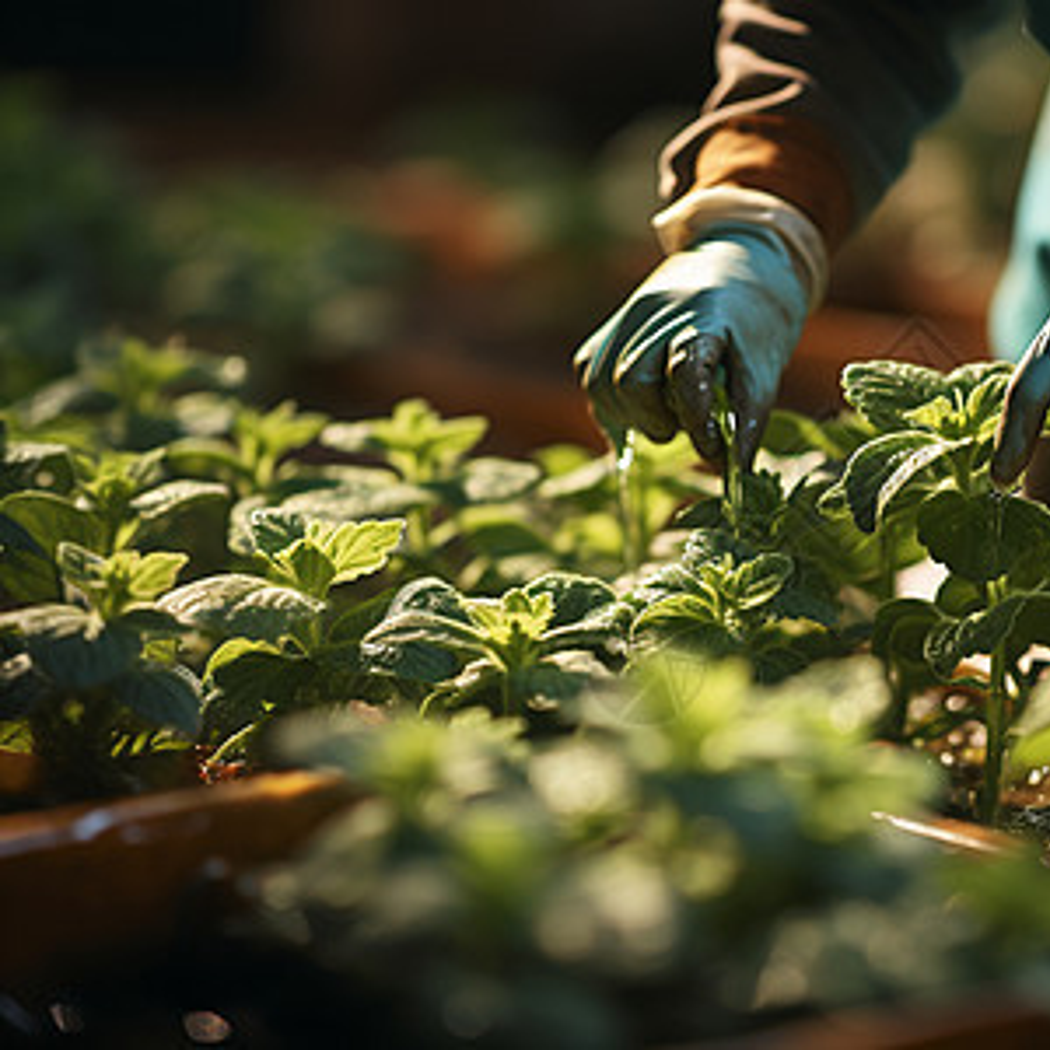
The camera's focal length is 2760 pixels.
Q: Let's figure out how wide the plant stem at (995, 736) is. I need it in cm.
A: Probably around 0.8 cm.
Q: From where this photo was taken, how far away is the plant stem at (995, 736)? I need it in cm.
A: Maybe 129.8 cm.
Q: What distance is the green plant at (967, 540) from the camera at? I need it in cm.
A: Depth: 127.1 cm.
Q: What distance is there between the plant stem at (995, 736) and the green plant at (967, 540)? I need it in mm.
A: Approximately 97 mm.
